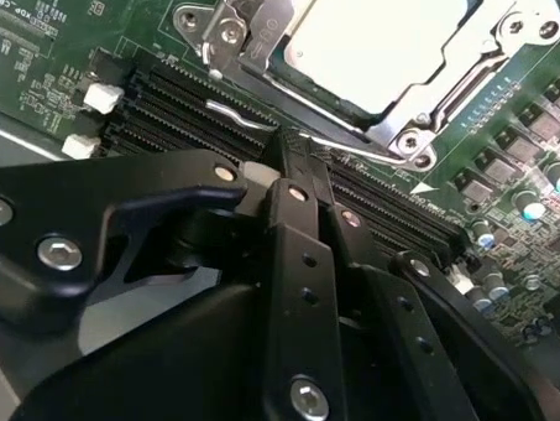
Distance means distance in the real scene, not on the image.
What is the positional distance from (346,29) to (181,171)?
0.231 ft

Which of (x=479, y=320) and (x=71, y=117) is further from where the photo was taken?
(x=71, y=117)

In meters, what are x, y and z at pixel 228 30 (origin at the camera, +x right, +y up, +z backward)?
(-0.015, 0.053, -0.142)

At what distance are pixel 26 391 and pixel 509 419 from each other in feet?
0.266

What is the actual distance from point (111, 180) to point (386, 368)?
0.058 m

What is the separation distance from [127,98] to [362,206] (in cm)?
9.3

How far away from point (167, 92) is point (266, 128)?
0.116ft

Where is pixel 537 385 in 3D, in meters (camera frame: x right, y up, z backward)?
(0.048, -0.033, -0.095)

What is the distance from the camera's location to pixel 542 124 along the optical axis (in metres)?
0.161

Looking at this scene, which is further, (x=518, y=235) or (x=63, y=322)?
(x=518, y=235)

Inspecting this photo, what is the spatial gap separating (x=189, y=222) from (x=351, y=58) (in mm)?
75

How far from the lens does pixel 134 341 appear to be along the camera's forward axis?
0.068m

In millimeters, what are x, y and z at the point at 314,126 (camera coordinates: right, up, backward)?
(12, 29, -167)

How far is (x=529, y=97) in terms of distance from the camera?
162mm

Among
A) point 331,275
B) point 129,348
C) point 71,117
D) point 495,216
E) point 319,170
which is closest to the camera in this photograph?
point 129,348

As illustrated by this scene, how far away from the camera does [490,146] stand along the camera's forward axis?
0.174 metres

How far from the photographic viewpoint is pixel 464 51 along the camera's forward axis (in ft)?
0.479

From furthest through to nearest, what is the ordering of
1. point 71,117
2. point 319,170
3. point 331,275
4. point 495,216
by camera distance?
1. point 495,216
2. point 71,117
3. point 319,170
4. point 331,275

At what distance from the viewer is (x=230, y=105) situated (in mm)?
162

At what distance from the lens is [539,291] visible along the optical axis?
0.221m

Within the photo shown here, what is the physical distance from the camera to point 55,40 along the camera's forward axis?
14.8cm

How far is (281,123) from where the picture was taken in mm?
167

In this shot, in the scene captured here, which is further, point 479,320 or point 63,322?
point 479,320
